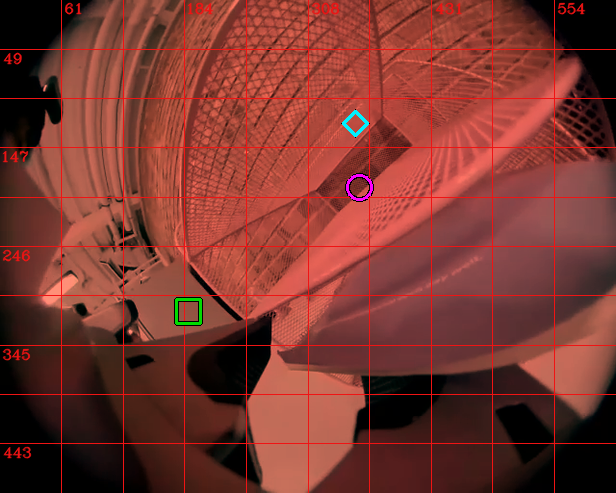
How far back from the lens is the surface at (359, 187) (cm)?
31.4
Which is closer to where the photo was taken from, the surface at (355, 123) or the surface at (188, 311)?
surface at (355, 123)
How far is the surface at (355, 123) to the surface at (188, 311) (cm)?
124.4
